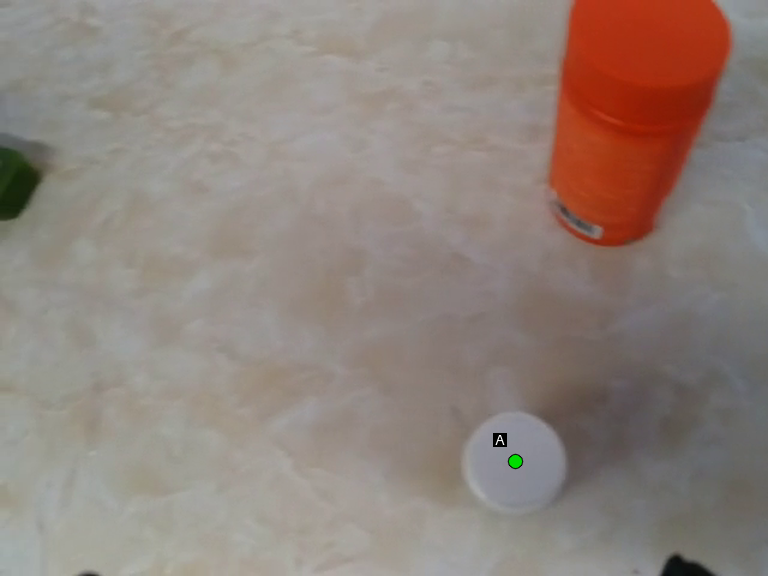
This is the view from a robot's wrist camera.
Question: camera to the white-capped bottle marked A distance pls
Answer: The white-capped bottle marked A sits about 17.7 centimeters away.

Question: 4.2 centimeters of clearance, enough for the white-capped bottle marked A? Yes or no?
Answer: Yes.

